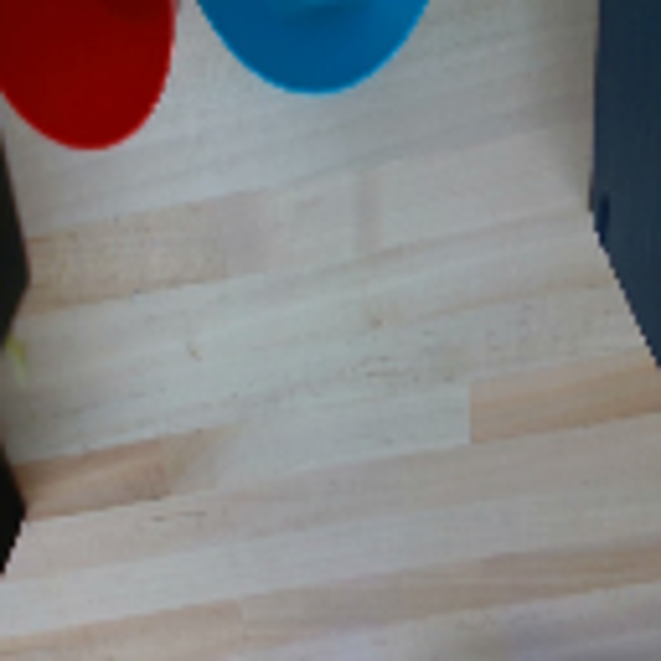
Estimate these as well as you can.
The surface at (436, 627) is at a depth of 0.46 m.
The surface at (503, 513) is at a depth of 0.42 m.
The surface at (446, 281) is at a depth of 0.36 m.
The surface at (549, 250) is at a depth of 0.35 m.
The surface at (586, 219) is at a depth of 0.35 m.
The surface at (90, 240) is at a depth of 0.35 m.
